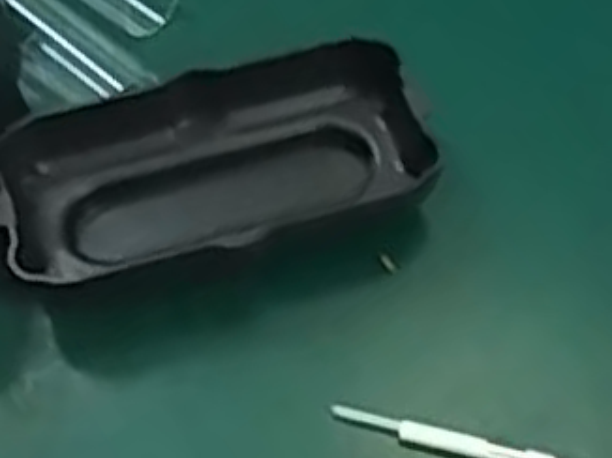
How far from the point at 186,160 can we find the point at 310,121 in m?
0.04

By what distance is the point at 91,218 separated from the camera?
33.6 cm

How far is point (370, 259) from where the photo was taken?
0.33m

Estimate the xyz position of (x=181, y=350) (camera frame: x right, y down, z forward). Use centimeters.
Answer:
(-3.2, 3.1, 31.8)

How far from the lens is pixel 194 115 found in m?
0.34

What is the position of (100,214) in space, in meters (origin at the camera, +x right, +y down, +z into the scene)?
(-0.056, -0.004, 0.337)

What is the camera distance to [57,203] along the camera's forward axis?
1.092 ft

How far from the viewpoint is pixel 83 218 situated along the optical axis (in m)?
0.34

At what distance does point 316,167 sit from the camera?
0.34m

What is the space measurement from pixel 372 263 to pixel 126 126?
0.08m

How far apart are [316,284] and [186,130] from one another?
57 millimetres

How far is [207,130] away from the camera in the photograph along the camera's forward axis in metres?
0.34

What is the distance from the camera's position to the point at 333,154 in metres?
0.34

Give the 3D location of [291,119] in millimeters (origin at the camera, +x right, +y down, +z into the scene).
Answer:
(-4, -30, 342)

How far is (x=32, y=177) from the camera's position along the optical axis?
331 millimetres

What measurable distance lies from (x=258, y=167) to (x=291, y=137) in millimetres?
13

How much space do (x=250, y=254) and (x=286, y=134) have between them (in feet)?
0.16

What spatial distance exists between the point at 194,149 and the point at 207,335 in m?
0.05
